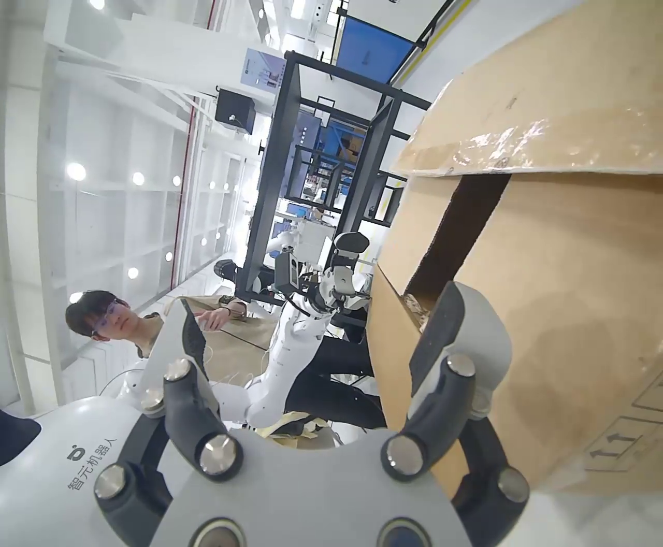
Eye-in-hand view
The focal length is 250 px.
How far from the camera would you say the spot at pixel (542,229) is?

~0.4 feet

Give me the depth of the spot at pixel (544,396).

~0.4 feet

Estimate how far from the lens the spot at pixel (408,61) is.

~9.9 feet

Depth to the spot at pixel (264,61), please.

~10.0 feet

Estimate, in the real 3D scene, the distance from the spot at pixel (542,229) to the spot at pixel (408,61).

~13.6 feet

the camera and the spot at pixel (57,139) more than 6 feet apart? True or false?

true

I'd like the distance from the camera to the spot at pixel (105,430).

~1.1 feet

